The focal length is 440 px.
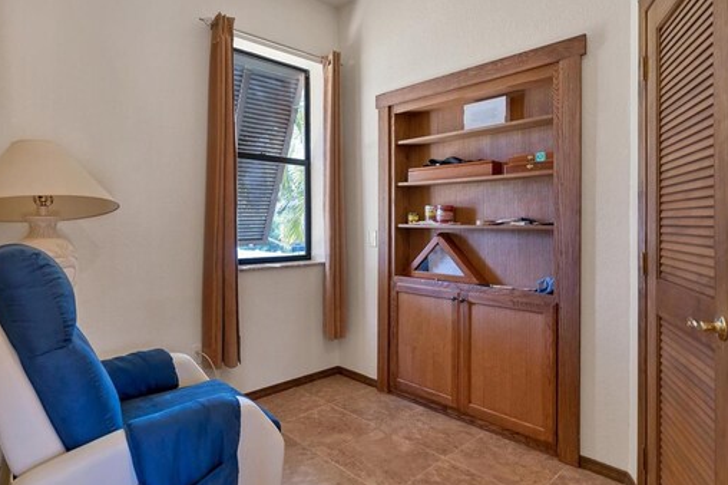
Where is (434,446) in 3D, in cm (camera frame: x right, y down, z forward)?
(39, 113, 245)

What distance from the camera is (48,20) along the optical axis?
219cm

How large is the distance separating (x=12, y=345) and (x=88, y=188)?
960mm

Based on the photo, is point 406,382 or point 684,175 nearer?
point 684,175

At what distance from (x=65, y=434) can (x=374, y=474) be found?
4.71 ft

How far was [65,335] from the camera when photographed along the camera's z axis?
1.23m

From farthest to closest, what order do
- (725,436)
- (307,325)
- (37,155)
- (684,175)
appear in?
(307,325) → (37,155) → (684,175) → (725,436)

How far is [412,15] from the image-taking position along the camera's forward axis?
9.97ft

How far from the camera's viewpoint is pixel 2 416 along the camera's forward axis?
45.0 inches

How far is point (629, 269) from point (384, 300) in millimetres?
1609

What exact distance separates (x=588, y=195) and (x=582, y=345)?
30.0 inches

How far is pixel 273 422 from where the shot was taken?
159cm

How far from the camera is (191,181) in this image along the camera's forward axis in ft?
9.06

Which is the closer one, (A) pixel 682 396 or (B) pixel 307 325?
(A) pixel 682 396

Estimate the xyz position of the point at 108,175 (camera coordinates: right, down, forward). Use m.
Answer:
(-1.44, -0.37, 2.41)

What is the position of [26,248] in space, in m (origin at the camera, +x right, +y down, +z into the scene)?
(-0.98, 0.02, 1.25)

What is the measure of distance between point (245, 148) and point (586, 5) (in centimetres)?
228

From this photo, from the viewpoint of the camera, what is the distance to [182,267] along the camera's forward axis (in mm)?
2735

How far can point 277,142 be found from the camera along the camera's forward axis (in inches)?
133

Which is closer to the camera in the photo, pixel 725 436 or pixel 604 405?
pixel 725 436

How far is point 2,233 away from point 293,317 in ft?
6.05

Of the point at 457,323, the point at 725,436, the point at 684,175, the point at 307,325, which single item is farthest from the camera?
the point at 307,325

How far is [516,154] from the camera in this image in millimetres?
2696
